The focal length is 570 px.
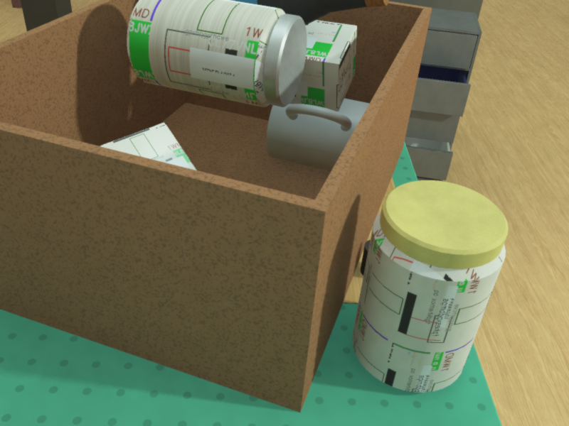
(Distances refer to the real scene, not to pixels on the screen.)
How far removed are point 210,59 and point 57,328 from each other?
251 millimetres

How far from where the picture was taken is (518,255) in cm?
176.5

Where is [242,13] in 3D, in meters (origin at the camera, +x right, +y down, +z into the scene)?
(-0.035, -0.170, 0.484)

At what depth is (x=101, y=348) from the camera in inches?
16.64

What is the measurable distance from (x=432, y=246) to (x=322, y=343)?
123mm

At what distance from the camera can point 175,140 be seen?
46.7cm

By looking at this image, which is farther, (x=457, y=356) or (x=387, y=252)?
(x=457, y=356)

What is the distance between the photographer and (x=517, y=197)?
6.685ft

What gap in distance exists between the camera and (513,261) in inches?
68.54

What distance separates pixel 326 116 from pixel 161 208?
0.881ft

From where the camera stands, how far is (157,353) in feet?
1.337

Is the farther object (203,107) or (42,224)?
(203,107)

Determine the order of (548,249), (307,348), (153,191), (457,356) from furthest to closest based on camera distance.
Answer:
(548,249), (457,356), (307,348), (153,191)

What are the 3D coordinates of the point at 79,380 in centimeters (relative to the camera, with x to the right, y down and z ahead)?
(-14.4, 11.7, 39.9)

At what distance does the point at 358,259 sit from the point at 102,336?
0.224 meters

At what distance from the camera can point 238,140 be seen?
26.89 inches

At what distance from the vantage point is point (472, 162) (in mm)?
2218
